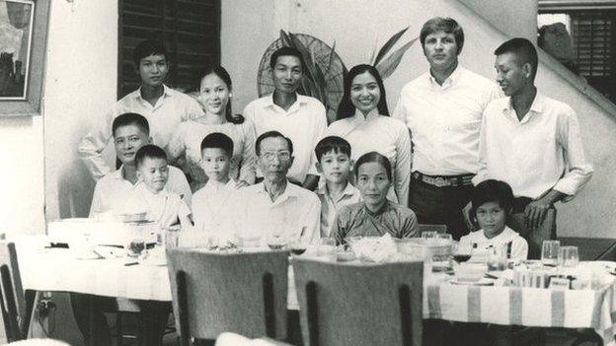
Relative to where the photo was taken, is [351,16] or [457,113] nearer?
[457,113]

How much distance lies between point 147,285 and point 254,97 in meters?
3.74

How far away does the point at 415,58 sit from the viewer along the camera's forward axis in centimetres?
734

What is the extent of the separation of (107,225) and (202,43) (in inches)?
125

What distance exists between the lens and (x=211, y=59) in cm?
793

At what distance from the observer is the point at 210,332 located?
3.91 metres

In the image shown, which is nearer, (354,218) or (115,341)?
(354,218)

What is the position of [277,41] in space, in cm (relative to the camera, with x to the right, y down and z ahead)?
(-21, -92, 741)

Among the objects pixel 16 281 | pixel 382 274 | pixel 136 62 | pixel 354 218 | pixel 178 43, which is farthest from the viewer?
pixel 178 43

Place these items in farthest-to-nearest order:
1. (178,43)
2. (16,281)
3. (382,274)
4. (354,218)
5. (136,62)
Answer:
(178,43), (136,62), (354,218), (16,281), (382,274)

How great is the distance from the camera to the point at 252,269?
3.82 metres

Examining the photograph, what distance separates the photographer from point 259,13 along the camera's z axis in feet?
26.0

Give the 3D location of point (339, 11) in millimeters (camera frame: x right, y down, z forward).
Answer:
(226, -1176, 7688)

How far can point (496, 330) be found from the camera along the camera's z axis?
4129 mm

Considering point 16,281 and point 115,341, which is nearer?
point 16,281

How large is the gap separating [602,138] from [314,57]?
2.04m

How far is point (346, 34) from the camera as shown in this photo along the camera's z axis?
25.1 ft

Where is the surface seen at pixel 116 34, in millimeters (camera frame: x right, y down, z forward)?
(-1201, -875, 6656)

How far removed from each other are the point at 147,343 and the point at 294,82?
75.9 inches

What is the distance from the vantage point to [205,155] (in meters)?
5.66

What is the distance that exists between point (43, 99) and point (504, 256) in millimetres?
2874

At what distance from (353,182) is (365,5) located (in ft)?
7.18

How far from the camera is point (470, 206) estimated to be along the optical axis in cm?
546
